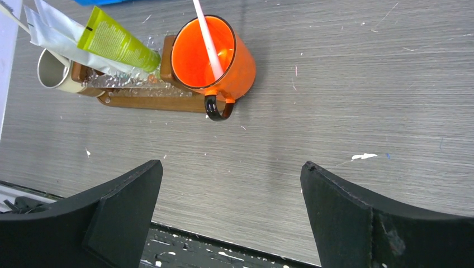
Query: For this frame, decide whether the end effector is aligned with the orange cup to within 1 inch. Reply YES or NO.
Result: NO
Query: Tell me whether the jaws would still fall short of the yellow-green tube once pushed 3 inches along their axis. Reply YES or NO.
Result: YES
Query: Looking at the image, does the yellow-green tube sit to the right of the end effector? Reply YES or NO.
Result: NO
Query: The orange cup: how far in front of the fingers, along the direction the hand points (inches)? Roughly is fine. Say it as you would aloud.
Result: seven inches
